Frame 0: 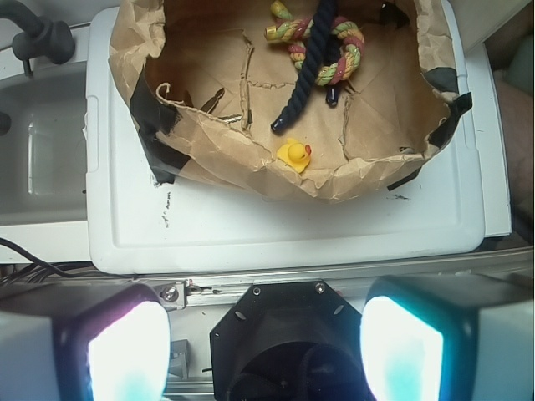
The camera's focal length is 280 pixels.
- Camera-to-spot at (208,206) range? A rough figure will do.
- ~11 inches
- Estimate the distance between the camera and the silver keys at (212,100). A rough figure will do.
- ~11 inches
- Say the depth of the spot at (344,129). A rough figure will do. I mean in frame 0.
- ~11 inches
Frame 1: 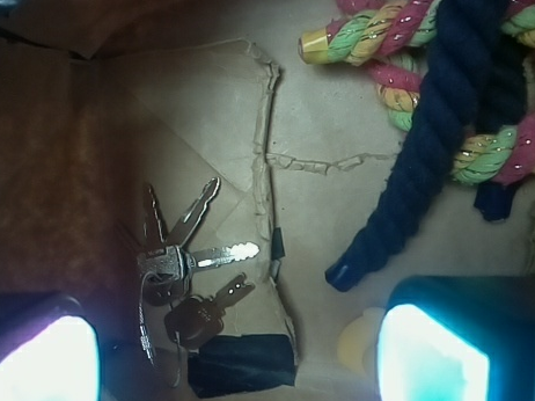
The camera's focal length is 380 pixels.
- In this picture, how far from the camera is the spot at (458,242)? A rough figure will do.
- ~6 inches
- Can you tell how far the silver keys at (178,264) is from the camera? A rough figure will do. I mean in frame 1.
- ~7 inches
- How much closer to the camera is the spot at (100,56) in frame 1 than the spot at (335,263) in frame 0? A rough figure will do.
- 4 inches
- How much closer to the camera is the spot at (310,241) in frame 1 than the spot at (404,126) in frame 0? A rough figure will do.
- 4 inches
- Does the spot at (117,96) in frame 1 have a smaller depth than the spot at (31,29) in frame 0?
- yes
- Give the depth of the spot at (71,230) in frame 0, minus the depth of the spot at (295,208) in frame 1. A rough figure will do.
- 5 inches
